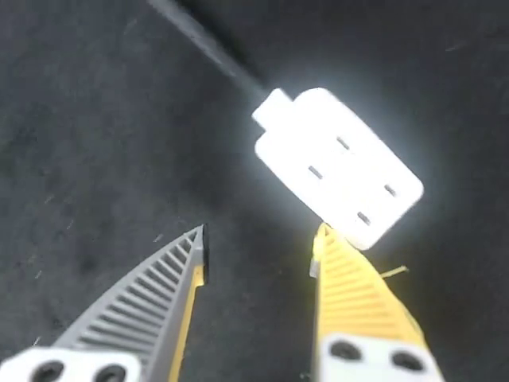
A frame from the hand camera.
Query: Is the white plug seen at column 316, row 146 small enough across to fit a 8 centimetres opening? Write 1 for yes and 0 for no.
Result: 1
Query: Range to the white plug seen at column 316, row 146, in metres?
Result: 0.133 metres
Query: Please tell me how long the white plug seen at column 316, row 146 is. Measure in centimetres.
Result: 6.7 centimetres
